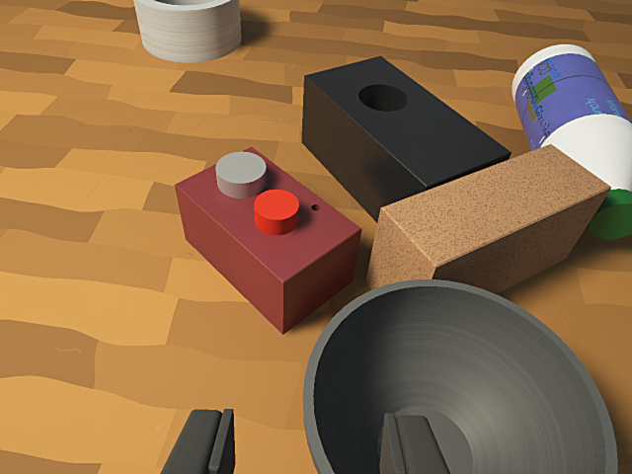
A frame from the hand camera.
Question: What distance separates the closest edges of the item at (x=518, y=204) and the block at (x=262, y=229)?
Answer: Approx. 0.8 centimeters.

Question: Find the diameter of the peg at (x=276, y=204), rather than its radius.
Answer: Approx. 2.3 centimeters.

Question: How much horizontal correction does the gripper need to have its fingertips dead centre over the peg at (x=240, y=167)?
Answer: Approx. 18.1 centimeters.

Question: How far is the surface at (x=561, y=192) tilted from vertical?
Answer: Approx. 90 degrees.

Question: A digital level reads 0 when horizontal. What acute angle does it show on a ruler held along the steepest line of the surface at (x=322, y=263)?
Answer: Approx. 89 degrees.

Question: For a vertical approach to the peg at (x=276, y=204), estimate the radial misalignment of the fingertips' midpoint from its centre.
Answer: Approx. 14.9 centimeters.

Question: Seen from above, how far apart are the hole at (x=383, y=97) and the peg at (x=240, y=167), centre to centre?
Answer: Approx. 11.6 centimeters.

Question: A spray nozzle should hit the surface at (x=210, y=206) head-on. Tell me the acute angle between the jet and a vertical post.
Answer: Approx. 1 degree.

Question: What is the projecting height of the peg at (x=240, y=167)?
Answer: Approx. 1.1 centimeters.

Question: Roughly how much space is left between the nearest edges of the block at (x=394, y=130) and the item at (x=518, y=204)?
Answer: Approx. 0.6 centimeters.

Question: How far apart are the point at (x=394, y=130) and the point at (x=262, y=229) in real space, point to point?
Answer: Approx. 10.9 centimeters.

